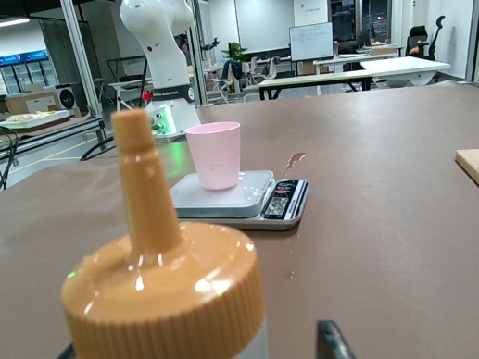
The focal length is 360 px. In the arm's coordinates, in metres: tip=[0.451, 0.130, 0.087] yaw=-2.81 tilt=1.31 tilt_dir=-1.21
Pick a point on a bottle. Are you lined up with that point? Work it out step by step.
Bottle: at (166, 309)
Spot straight below the gripper: below the picture
Error right in the picture ≈ 0.003 m
Error up in the picture ≈ -0.065 m, after correcting for the viewing angle (in raw pixels, the point is above the landing spot)
Picture right, in the arm's axes = (cos(yaw), sin(yaw)) = (cos(-2.81), sin(-2.81)) = (-0.946, -0.326)
Picture up, in the arm's axes = (-sin(yaw), cos(yaw)) = (0.326, -0.946)
Move = error right · picture right + error up · picture up = 0.003 · (-0.946, -0.326) + (-0.065) · (0.326, -0.946) = (-0.024, 0.061) m
Target = tip + move = (0.451, 0.130) + (-0.024, 0.061) = (0.427, 0.191) m
Length of the move = √((-0.024)² + 0.061²) = 0.066 m
Lined up (within 0.02 m)? 0.066 ≥ 0.02, so no
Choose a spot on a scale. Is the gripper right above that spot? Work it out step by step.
Scale: at (262, 203)
Spot straight below the gripper: below the picture
Error right in the picture ≈ 0.034 m
Error up in the picture ≈ 0.304 m
Picture right, in the arm's axes = (cos(yaw), sin(yaw)) = (cos(-2.81), sin(-2.81)) = (-0.946, -0.326)
Picture up, in the arm's axes = (-sin(yaw), cos(yaw)) = (0.326, -0.946)
Move = error right · picture right + error up · picture up = 0.034 · (-0.946, -0.326) + 0.304 · (0.326, -0.946) = (0.067, -0.299) m
Target = tip + move = (0.451, 0.130) + (0.067, -0.299) = (0.518, -0.169) m
Length of the move = √(0.067² + (-0.299)²) = 0.306 m
Lined up (within 0.02 m)? 0.306 ≥ 0.02, so no
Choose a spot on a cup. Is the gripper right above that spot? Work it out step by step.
Cup: at (215, 145)
Spot straight below the gripper: below the picture
Error right in the picture ≈ -0.017 m
Error up in the picture ≈ 0.328 m
Picture right, in the arm's axes = (cos(yaw), sin(yaw)) = (cos(-2.81), sin(-2.81)) = (-0.946, -0.326)
Picture up, in the arm's axes = (-sin(yaw), cos(yaw)) = (0.326, -0.946)
Move = error right · picture right + error up · picture up = -0.017 · (-0.946, -0.326) + 0.328 · (0.326, -0.946) = (0.123, -0.305) m
Target = tip + move = (0.451, 0.130) + (0.123, -0.305) = (0.574, -0.175) m
Length of the move = √(0.123² + (-0.305)²) = 0.329 m
Lined up (within 0.02 m)? 0.329 ≥ 0.02, so no
